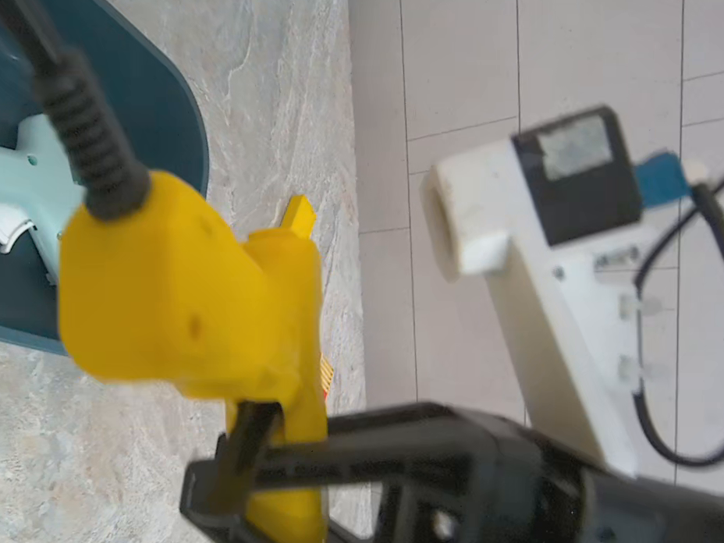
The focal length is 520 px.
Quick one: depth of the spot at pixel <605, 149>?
approximately 17.8 cm
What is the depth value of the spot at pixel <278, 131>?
approximately 50.4 cm
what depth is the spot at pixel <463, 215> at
approximately 16.7 cm
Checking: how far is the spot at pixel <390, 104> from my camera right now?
approximately 69.9 cm
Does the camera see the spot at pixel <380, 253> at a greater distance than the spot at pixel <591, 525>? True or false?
true
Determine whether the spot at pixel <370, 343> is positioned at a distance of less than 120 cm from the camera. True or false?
true
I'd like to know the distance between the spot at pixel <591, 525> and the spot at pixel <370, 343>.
approximately 59.9 cm
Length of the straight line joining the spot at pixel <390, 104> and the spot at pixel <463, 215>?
approximately 56.1 cm
